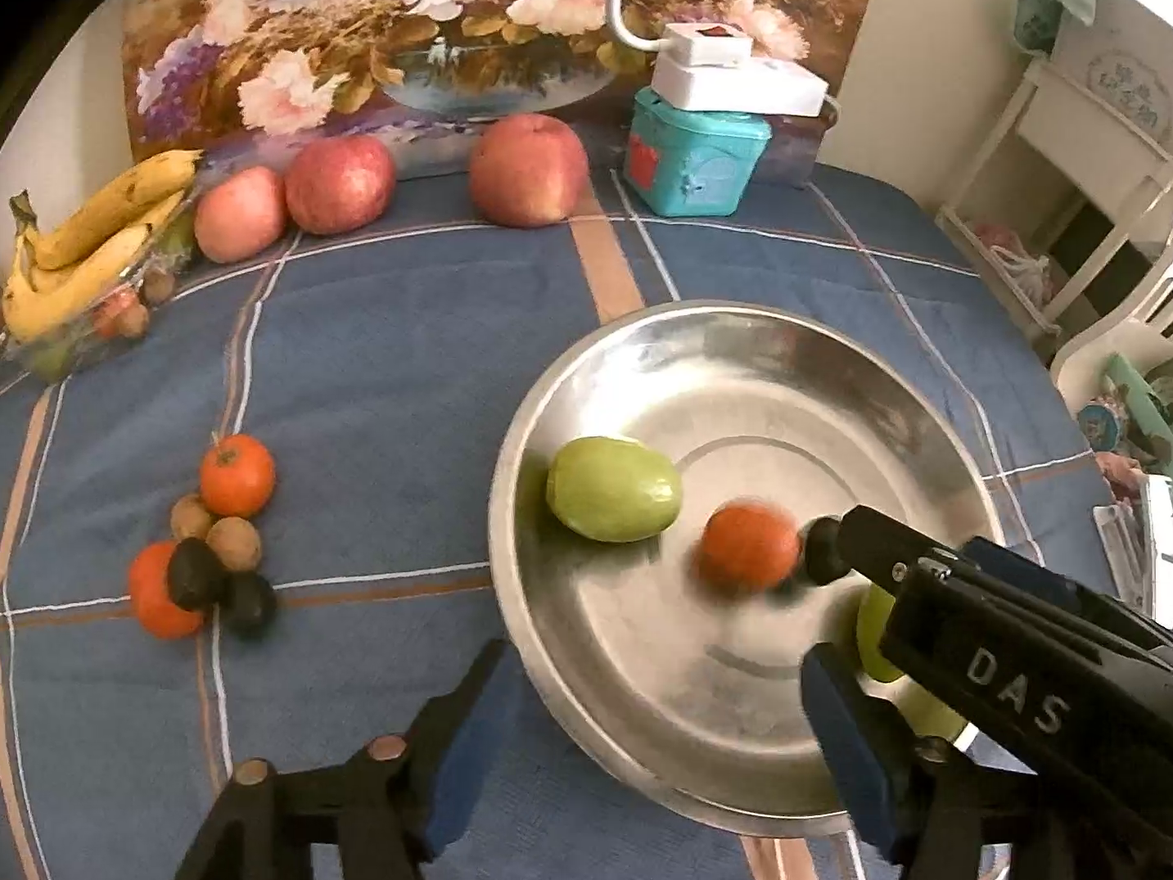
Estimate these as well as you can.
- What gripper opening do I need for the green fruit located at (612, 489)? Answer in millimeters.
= 49
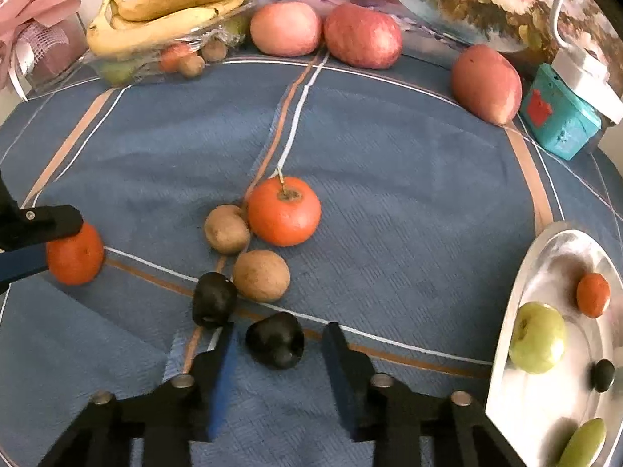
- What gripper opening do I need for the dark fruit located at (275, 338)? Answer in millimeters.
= 25
